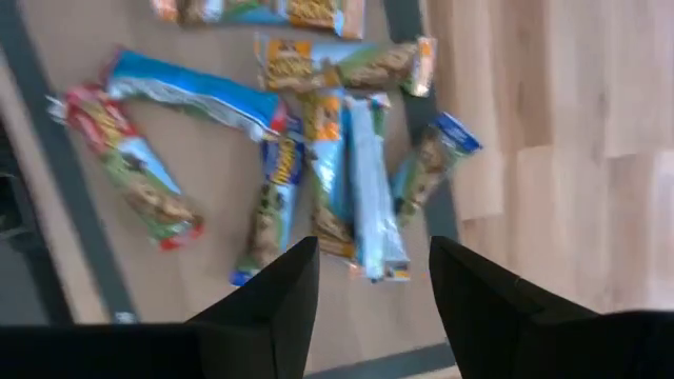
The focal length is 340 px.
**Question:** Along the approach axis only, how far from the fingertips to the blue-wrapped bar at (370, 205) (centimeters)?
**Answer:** approximately 11.6 centimeters

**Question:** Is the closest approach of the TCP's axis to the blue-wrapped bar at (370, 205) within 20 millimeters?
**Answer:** no

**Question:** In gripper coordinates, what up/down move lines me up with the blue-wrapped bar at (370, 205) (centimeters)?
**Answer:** down 3.5 centimeters

